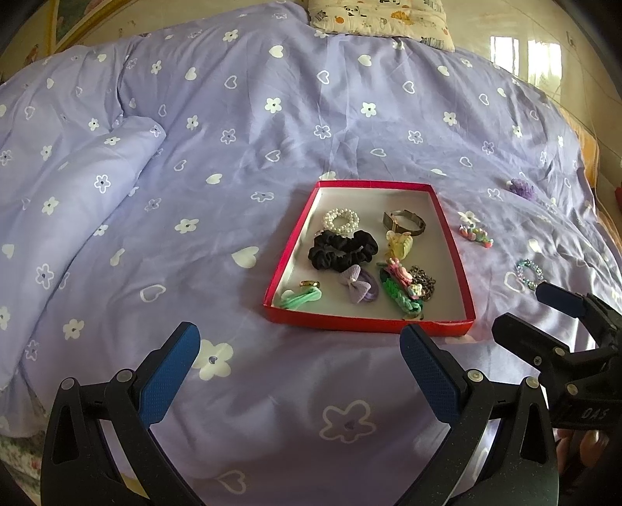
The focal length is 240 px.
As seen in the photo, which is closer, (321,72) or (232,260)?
(232,260)

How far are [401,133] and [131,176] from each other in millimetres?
693

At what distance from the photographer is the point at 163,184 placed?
1.594ft

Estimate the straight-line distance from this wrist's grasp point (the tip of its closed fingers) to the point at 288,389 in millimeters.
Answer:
75

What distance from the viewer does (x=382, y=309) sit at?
0.770ft

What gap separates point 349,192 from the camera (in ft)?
1.370

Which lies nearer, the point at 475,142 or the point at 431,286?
the point at 431,286

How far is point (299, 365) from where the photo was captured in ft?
0.593

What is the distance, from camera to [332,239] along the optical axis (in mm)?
307

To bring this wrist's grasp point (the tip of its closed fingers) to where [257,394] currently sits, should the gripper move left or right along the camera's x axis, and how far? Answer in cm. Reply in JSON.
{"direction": "left", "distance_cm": 3.3}

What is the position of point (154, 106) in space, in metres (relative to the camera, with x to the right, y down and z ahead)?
(-0.436, -0.449, 0.516)

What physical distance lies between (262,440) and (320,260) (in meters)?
0.203

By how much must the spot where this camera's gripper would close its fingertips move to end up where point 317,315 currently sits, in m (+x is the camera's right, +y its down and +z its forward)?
(0.016, 0.019, 0.083)

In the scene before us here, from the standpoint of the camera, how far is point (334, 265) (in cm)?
28.5

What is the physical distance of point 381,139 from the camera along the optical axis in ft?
1.696

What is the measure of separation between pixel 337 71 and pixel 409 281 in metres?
0.538

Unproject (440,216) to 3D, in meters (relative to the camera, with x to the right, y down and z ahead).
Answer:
(0.209, -0.059, 0.309)

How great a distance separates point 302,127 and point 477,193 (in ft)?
1.389

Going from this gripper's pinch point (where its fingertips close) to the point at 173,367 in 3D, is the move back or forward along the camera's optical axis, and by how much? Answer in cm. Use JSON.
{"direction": "back", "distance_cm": 5.4}

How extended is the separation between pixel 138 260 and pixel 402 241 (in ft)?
1.242

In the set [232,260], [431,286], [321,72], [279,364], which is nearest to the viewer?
[279,364]

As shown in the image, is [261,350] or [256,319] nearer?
[261,350]

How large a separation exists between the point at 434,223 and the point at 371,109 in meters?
0.371

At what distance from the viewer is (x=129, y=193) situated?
1.586 feet

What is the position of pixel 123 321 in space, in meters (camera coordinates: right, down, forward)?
(-0.219, 0.080, 0.231)

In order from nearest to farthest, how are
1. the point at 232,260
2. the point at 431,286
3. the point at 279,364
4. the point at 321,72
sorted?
the point at 279,364, the point at 431,286, the point at 232,260, the point at 321,72

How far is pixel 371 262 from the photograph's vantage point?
11.28 inches
